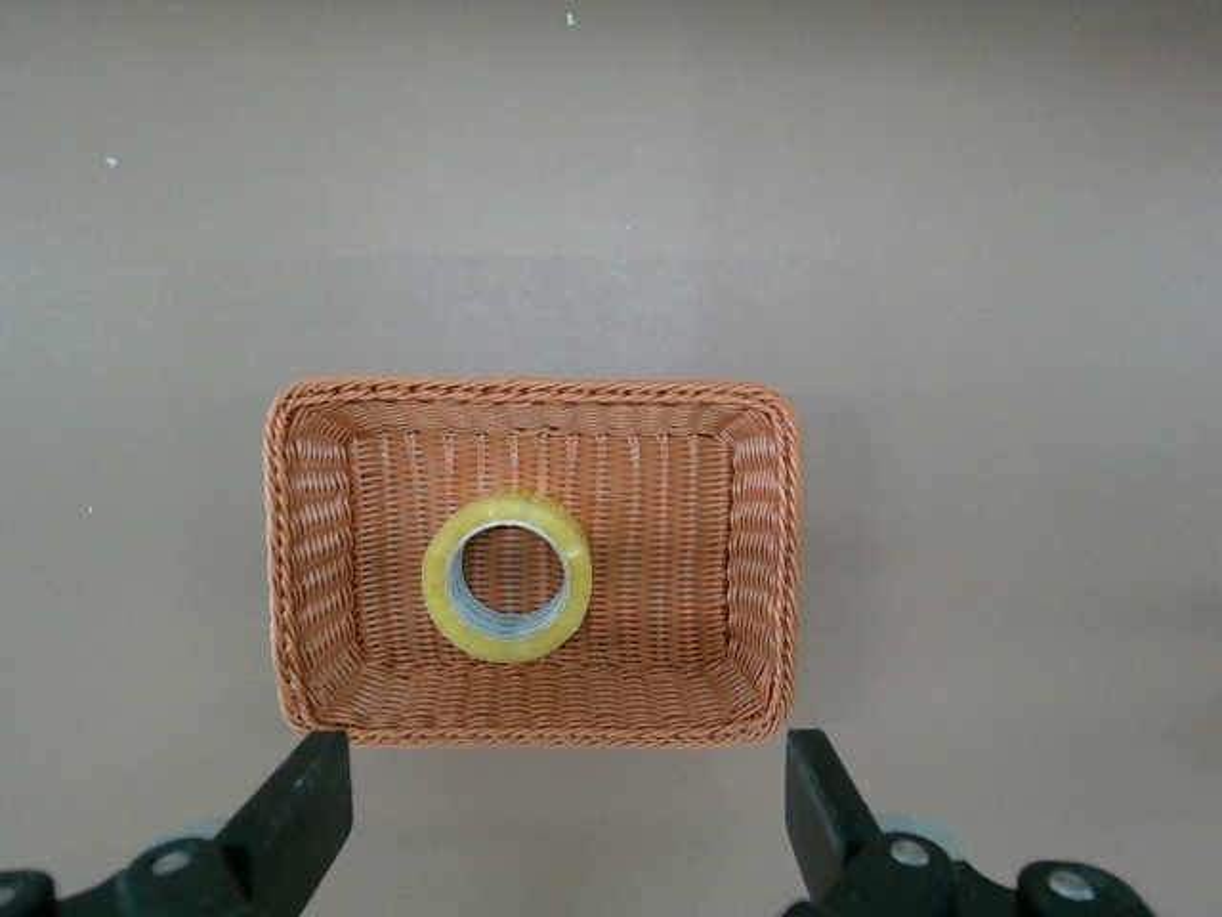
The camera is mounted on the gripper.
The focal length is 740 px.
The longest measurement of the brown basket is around three hundred twenty-five millimetres.
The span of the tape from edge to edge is one hundred ten millimetres.
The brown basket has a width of two hundred thirty-two millimetres.
